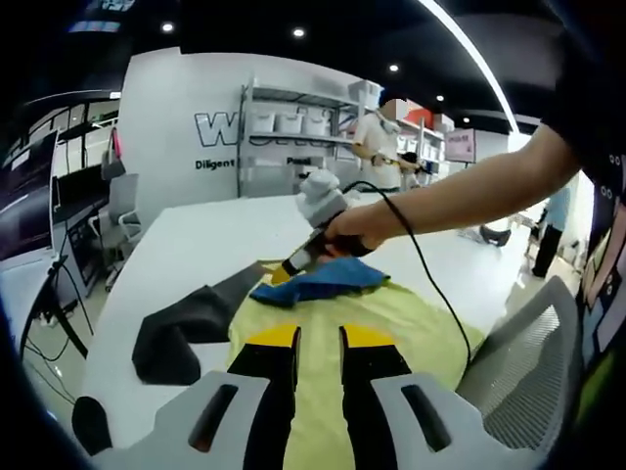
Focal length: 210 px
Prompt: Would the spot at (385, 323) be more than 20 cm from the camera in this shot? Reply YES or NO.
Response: YES

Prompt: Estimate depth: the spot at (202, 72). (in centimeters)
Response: Around 178.4 cm

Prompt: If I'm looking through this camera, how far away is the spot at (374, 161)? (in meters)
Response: Around 1.520 m

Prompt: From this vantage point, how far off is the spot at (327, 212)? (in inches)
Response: Around 11.9 in

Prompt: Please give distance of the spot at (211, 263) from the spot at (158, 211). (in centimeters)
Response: Around 249.0 cm

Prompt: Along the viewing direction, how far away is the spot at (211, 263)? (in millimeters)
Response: Around 448 mm

